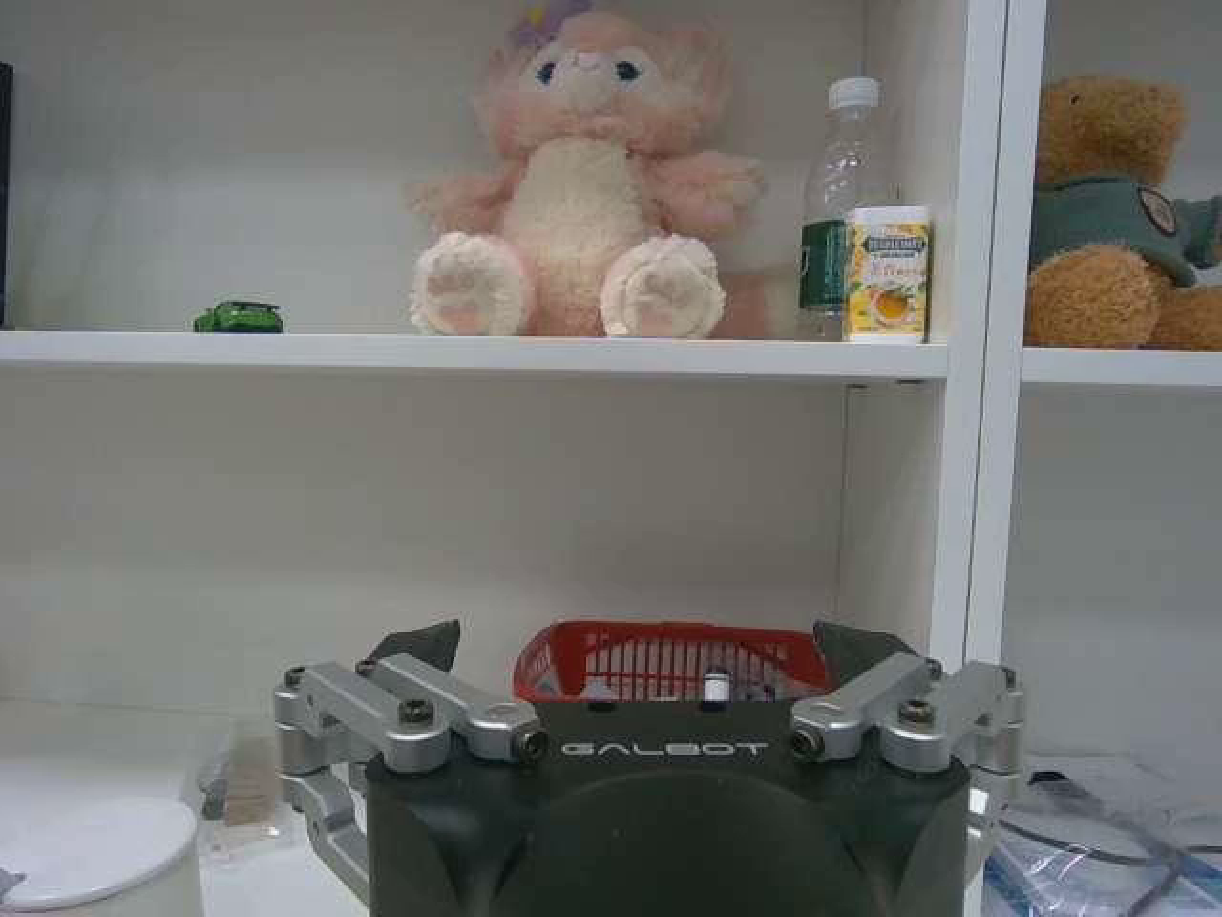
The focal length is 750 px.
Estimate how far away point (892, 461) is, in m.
0.50
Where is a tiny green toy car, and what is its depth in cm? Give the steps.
Location: (231, 316)
Edge pixels: (201, 315), (281, 319)
Size in pixels = √((281 - 201)² + (319 - 315)²) = 80 px
Real size ≈ 5.1 cm
Depth = focal length · real size / size in pixels = 750 · 5.1 / 80 = 47.8 cm
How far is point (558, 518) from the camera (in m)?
0.67
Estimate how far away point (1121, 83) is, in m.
0.49
